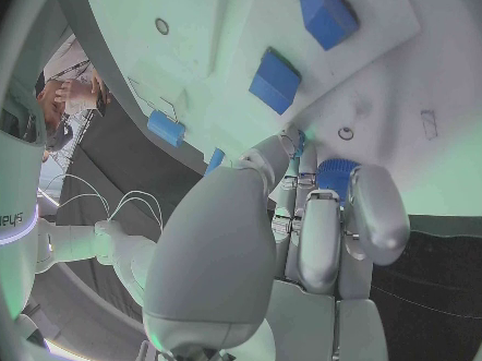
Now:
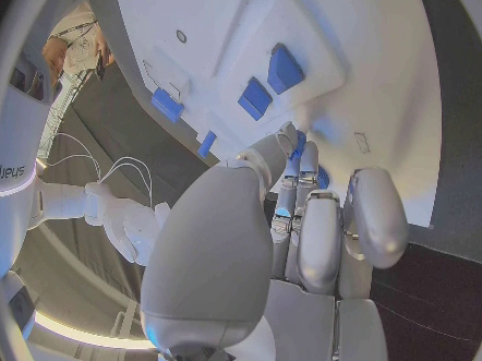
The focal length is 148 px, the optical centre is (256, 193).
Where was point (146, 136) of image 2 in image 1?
[156, 167]
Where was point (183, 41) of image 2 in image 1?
[165, 33]
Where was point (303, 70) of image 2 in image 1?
[356, 11]
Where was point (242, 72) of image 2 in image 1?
[250, 48]
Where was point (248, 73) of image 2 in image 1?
[260, 45]
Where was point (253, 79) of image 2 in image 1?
[269, 50]
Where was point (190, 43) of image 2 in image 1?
[173, 31]
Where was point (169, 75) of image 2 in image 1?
[158, 88]
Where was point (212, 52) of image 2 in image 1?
[203, 31]
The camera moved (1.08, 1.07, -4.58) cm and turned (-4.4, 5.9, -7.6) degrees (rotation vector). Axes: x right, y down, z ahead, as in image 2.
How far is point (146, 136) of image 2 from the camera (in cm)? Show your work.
Match in image 1: (156, 167)
Lens distortion: too large to triangulate
Depth by eye: about 89.3 cm
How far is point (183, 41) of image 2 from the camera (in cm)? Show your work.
Match in image 1: (165, 33)
Lens distortion: too large to triangulate
Depth by eye: about 10.0 cm
